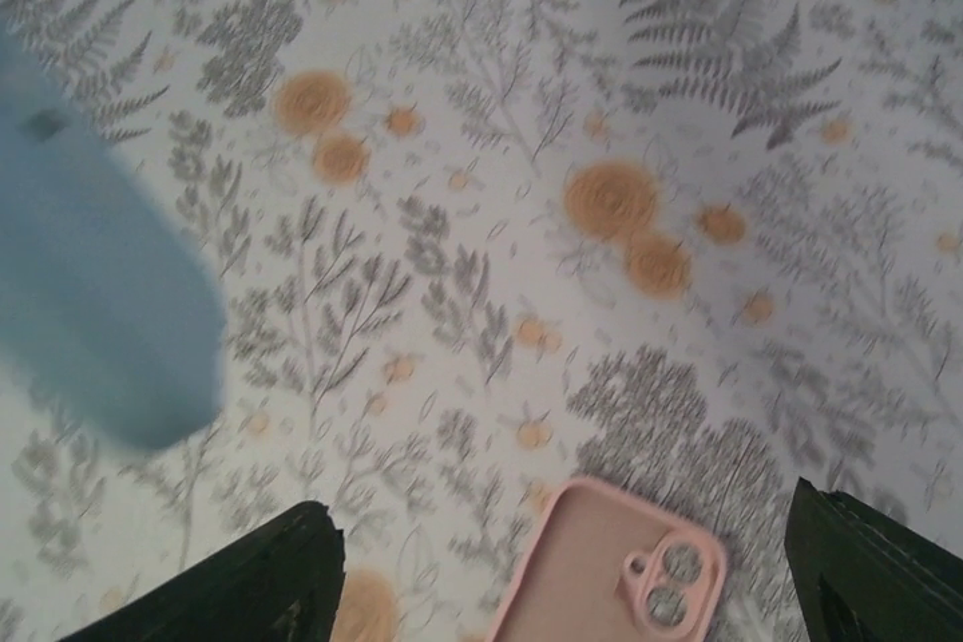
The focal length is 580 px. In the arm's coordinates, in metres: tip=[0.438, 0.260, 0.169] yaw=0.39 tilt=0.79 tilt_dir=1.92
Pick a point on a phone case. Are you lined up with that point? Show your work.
Phone case: pixel (622, 567)
Spot straight below the gripper: (569, 531)
Error right in the picture ≈ 0.022 m
Error up in the picture ≈ -0.015 m
Picture right, in the arm's axes = (cos(yaw), sin(yaw)) = (cos(0.39), sin(0.39)) = (0.925, 0.380)
Picture up, in the arm's axes = (-sin(yaw), cos(yaw)) = (-0.380, 0.925)
Move = error right × picture right + error up × picture up = 0.022 × (0.925, 0.380) + (-0.015) × (-0.380, 0.925) = (0.026, -0.006) m
Target = tip + move = (0.438, 0.260) + (0.026, -0.006) = (0.464, 0.254) m
Distance to move = √(0.026² + (-0.006)²) = 0.027 m
Lined up (within 0.02 m)? 0.027 ≥ 0.02, so no
